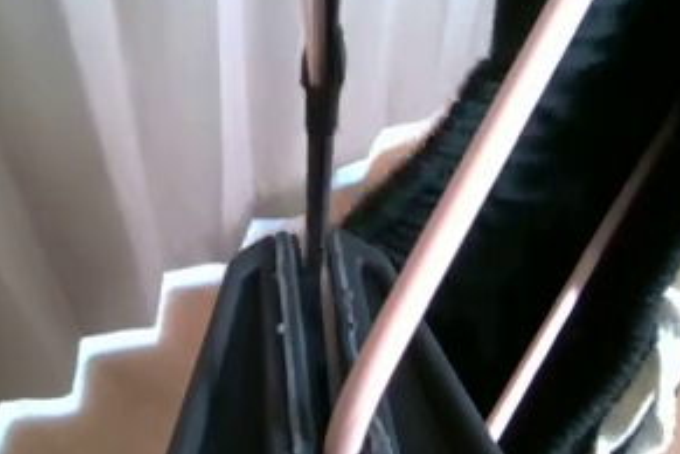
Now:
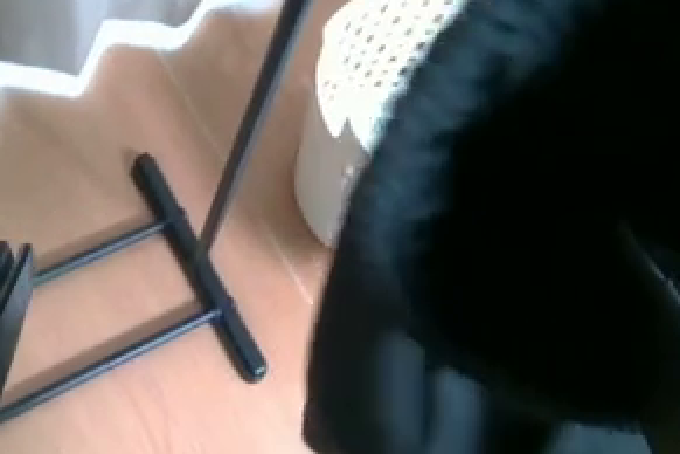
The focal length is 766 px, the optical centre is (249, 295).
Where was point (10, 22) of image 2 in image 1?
[85, 300]
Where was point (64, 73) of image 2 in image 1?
[140, 329]
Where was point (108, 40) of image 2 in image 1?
[173, 293]
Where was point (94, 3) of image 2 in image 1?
[153, 266]
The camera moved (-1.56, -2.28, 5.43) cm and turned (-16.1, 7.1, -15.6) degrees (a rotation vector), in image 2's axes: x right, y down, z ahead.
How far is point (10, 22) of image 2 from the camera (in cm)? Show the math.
Same point in image 1: (85, 300)
Lens distortion: small
With the camera's turn undone = (85, 300) rotated by (16.1, -7.1, 15.6) degrees = (9, 15)
Parallax in y = 15 - 22 = -7 px, too small to triangulate
Depth ≈ 104.1 cm
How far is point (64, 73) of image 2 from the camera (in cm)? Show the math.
Same point in image 1: (140, 329)
Lens distortion: small
With the camera's turn undone = (140, 329) rotated by (16.1, -7.1, 15.6) degrees = (61, 64)
Parallax in y = 64 - 73 = -9 px, too small to triangulate
Depth ≈ 120.7 cm
